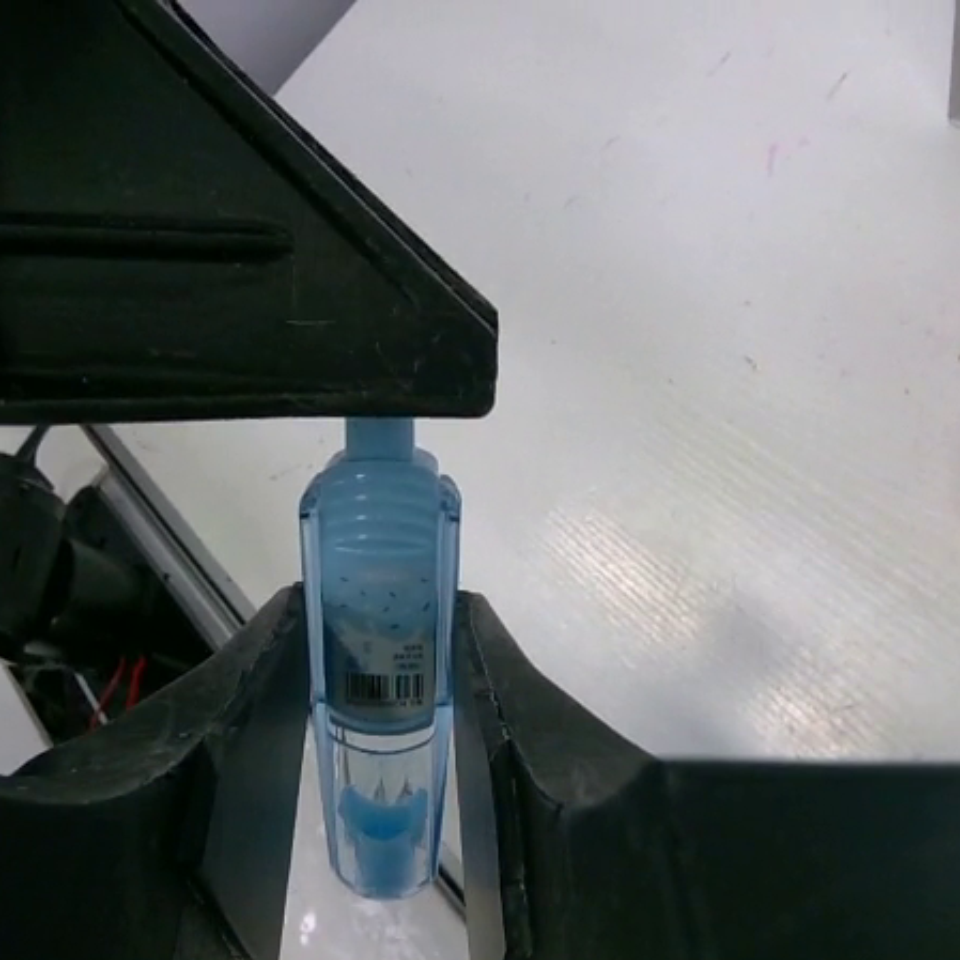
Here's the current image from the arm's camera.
The translucent blue plastic pen at [379, 512] is located 25 millimetres from the end effector's fingertips.
